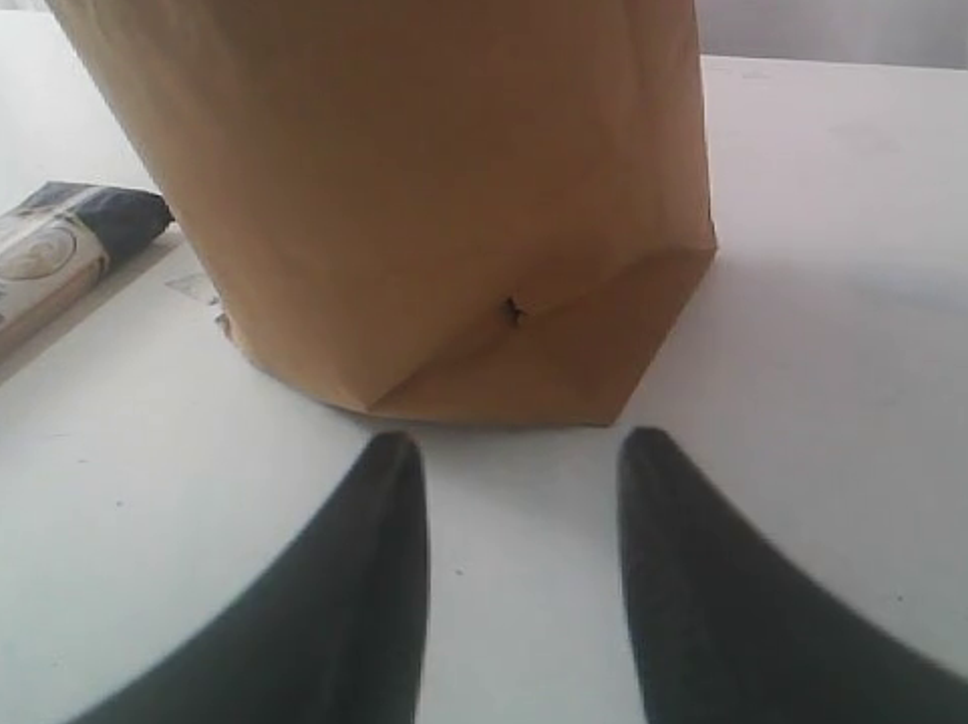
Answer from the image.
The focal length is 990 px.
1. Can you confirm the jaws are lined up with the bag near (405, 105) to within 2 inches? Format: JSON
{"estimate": true}
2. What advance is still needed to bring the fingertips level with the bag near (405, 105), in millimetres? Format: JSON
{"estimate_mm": 195}
